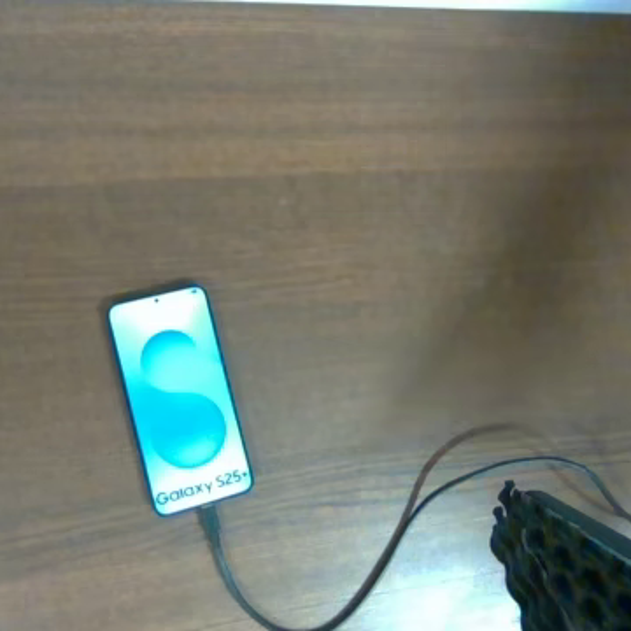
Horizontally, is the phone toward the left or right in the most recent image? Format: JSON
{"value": "left"}
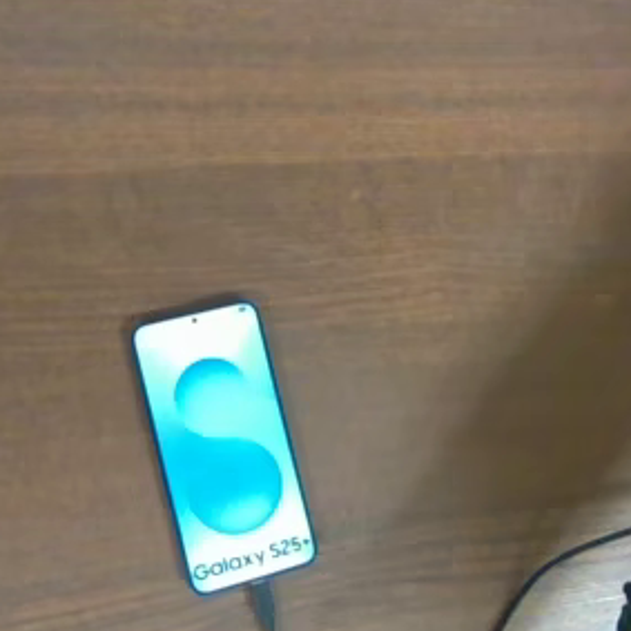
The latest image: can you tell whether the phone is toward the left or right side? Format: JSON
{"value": "left"}
